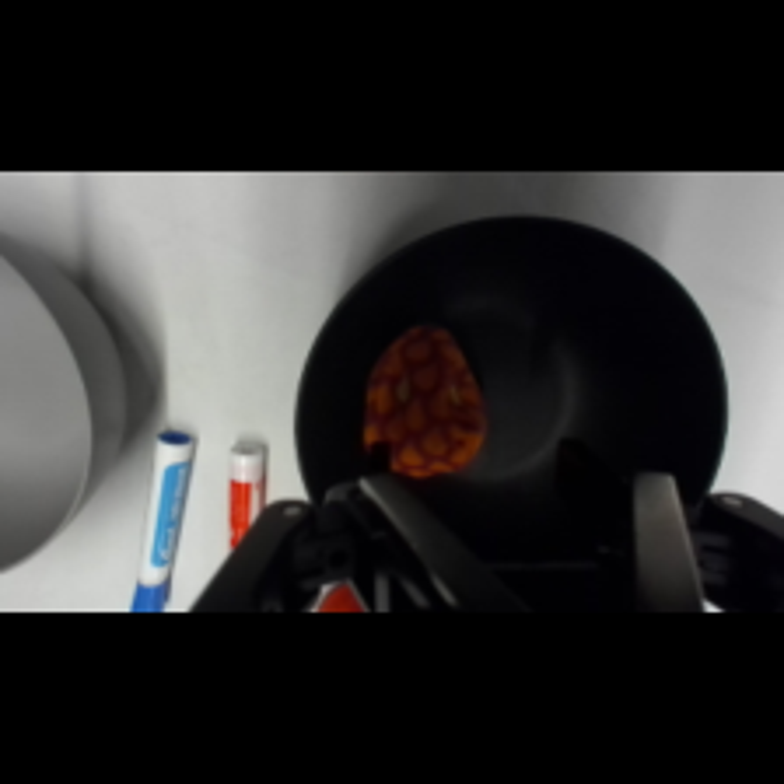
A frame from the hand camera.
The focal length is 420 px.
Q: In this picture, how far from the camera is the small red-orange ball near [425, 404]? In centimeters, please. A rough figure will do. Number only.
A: 20
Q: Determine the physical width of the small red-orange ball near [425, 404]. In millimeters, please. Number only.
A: 56
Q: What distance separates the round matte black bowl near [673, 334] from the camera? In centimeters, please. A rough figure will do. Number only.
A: 17
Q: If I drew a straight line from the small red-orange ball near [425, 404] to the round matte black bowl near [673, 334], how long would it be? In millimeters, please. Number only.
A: 108
